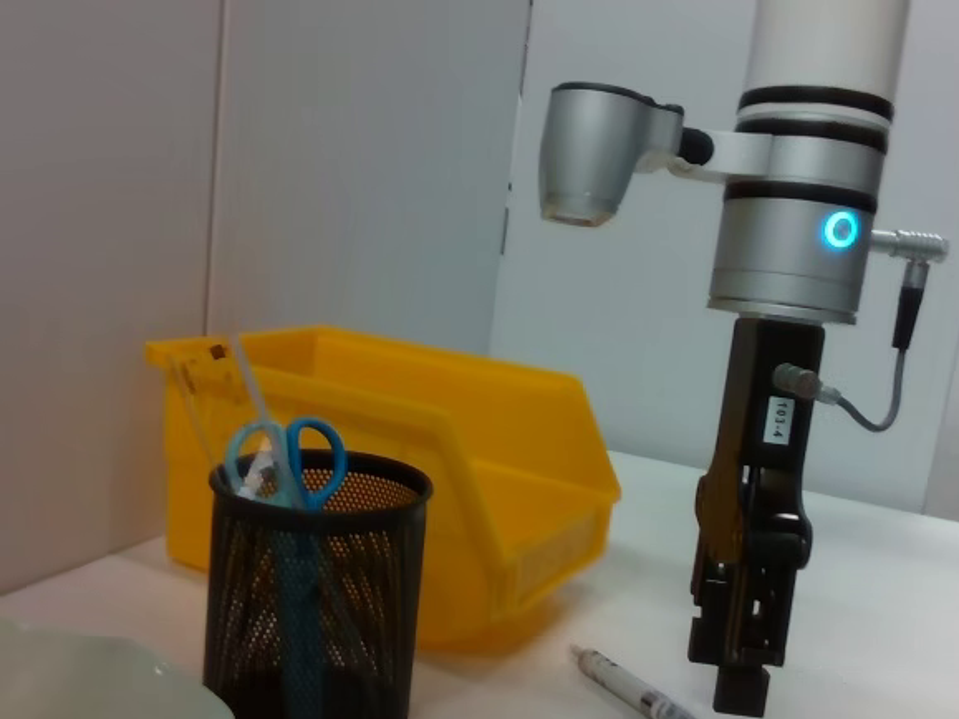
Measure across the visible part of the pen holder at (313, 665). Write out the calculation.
Actual size ~ 7.5 cm
Edge pixels: (207, 616), (414, 623)
Size in pixels = sqrt((414 - 207)**2 + (623 - 616)**2) = 207 px
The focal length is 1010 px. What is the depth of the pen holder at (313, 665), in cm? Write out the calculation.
Depth = focal length * actual size / size in pixels = 1010 * 7.5 / 207 = 36.6 cm
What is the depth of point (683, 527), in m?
0.71
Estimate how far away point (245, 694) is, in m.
0.36
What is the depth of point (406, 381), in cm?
60.0
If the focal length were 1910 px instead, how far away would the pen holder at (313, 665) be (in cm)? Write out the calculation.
Depth = focal length * actual size / size in pixels = 1910 * 7.5 / 207 = 69.2 cm
